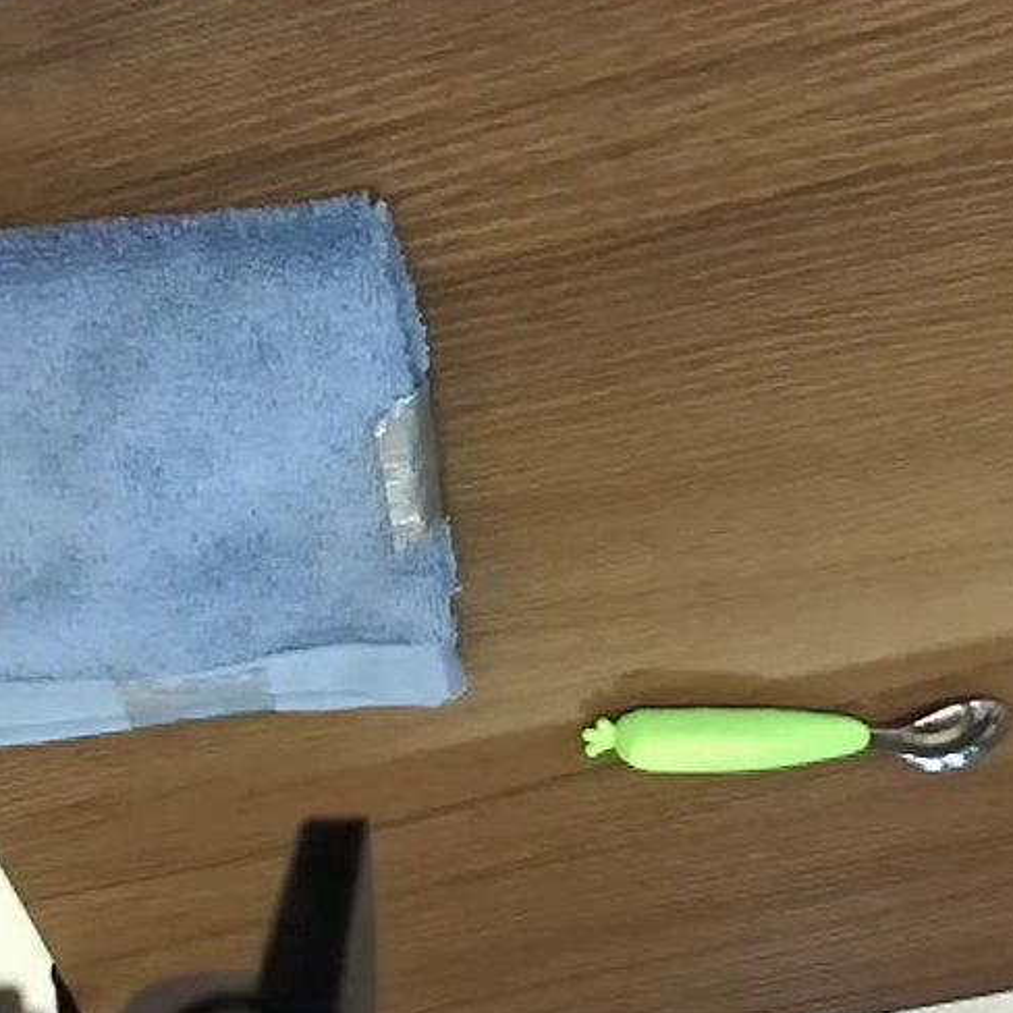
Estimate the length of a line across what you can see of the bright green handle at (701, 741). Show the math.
True size ≈ 10.1 cm
Edges: (584, 741), (868, 741)
Size in pixels = 868 - 584 = 284 px
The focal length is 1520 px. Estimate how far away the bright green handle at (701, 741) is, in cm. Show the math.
Depth = focal length · true size / size in pixels = 1520 · 10.1 / 284 = 54.1 cm
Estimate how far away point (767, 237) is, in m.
0.44
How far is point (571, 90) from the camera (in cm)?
41.9
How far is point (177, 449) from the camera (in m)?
0.46
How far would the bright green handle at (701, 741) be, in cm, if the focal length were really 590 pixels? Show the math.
Depth = focal length · true size / size in pixels = 590 · 10.1 / 284 = 21.0 cm
